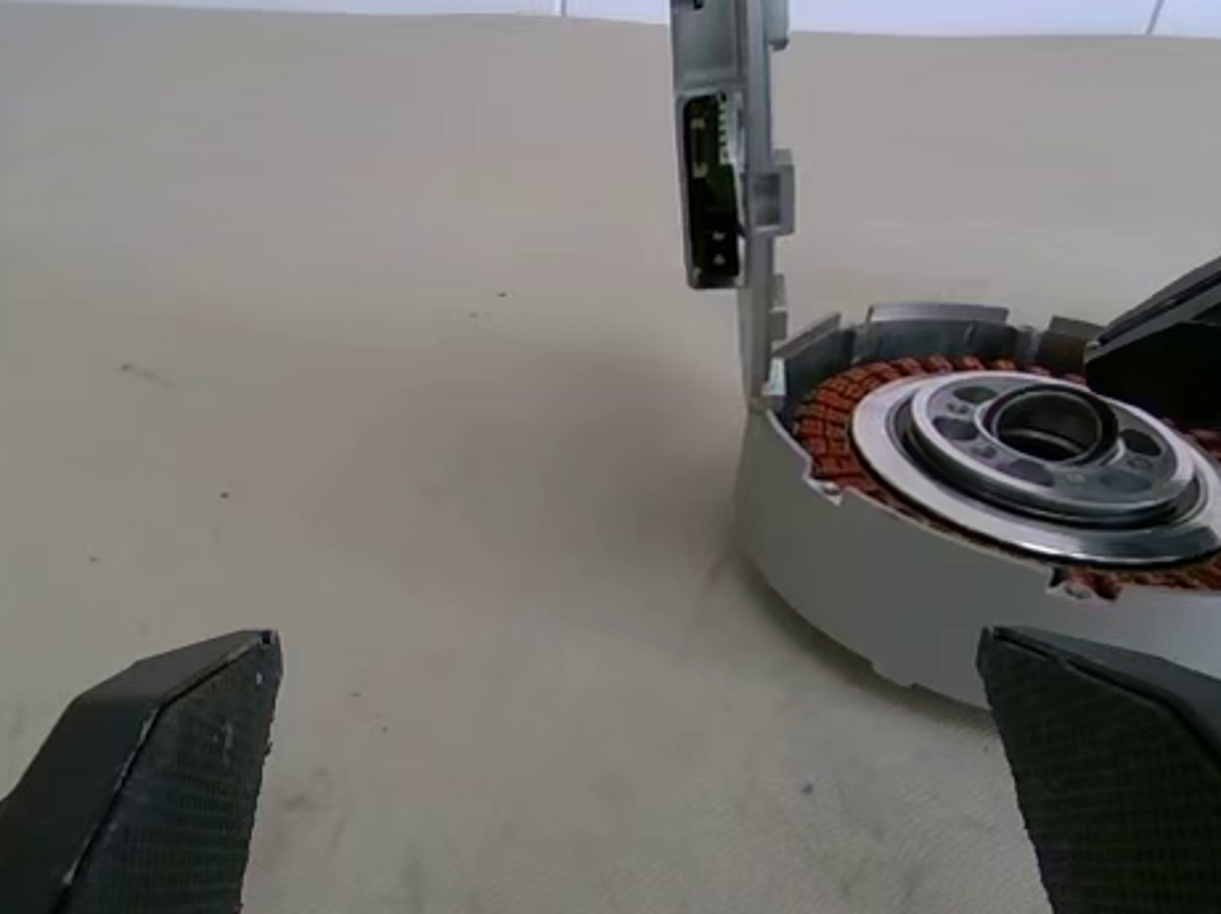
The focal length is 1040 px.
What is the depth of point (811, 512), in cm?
15.3
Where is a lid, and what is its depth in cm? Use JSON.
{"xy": [724, 1], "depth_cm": 12.6}
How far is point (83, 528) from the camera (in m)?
0.177
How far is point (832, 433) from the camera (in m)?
0.170
